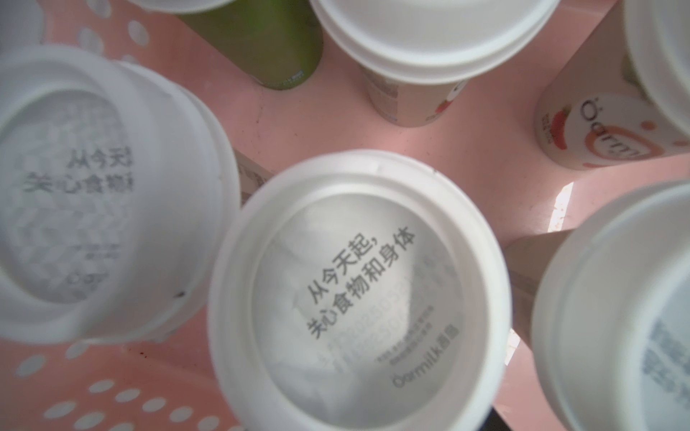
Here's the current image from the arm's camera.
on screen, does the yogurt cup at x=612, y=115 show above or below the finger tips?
above

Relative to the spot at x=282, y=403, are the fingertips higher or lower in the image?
higher

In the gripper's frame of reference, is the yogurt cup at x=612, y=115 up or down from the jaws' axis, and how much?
8.3 centimetres up

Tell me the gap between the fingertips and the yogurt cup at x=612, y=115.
12.2 centimetres

